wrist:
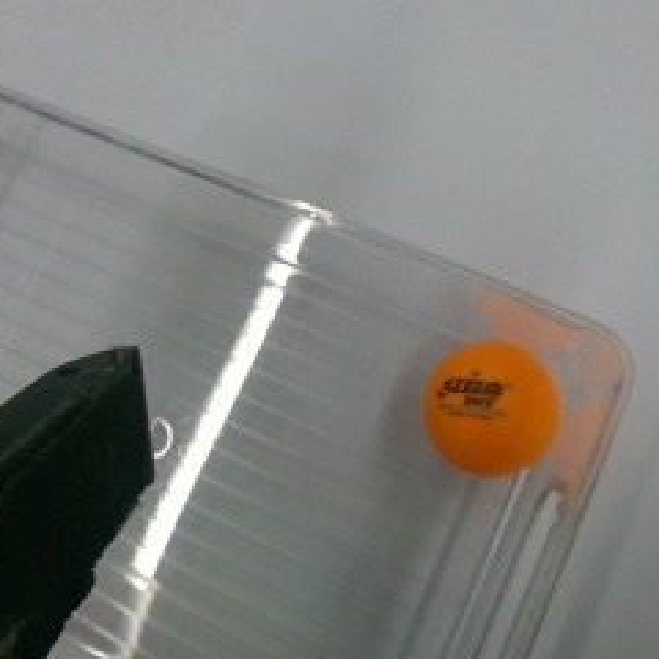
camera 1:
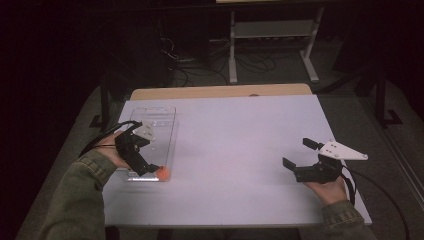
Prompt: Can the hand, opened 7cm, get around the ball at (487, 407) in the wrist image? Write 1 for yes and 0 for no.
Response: 1

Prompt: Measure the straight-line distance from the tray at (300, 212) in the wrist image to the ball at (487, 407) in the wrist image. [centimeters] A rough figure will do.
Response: 11cm

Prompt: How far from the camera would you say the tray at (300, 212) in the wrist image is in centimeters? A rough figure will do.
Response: 23cm

